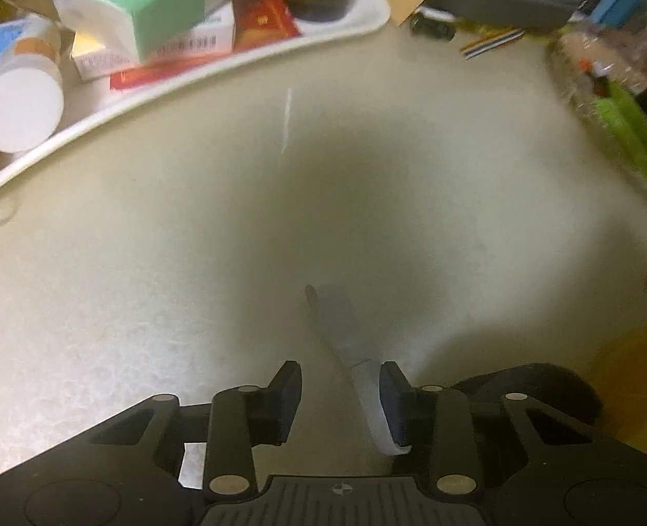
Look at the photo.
What's the depth of the spot at pixel 227,296 in this frame?
184mm

What's the depth to the beige table @ 139,290? Not visible? Then just say "absent".
175mm

Tell me how far into the scene the spot at pixel 416,109 sits, measured from the camera.
256mm

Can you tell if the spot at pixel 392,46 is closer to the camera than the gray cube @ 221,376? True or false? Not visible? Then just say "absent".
absent

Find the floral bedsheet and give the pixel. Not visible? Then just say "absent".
absent

